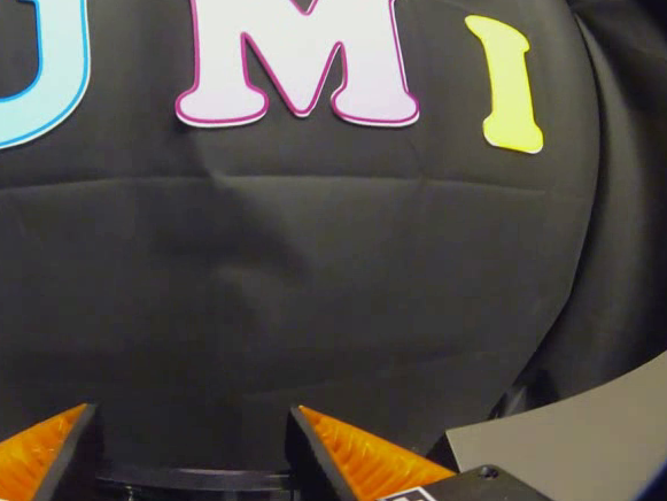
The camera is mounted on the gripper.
<question>From where the camera is, is the spot at x=320, y=256 the more distant one compared to the spot at x=480, y=347? Answer yes or no.</question>
<answer>no</answer>
<question>Please report the distance between the lens and the spot at x=372, y=414. (Unit: centimetres)</question>
<answer>I'd estimate 68.8 centimeters.</answer>
<question>Which would the camera see as farther away: the spot at x=460, y=46 or the spot at x=504, y=182?</question>
<answer>That's the spot at x=504, y=182.</answer>
<question>I want to know how far the spot at x=320, y=256 is from the spot at x=504, y=182. (Unit: centimetres)</question>
<answer>That's roughly 38.0 centimeters.</answer>
<question>The spot at x=347, y=298 vs the spot at x=128, y=35: is the first one nearer the camera? Answer yes or no.</question>
<answer>no</answer>
<question>How far is the spot at x=128, y=35 away from the spot at x=372, y=414? (Unit: centimetres)</question>
<answer>The distance is about 83.7 centimeters.</answer>
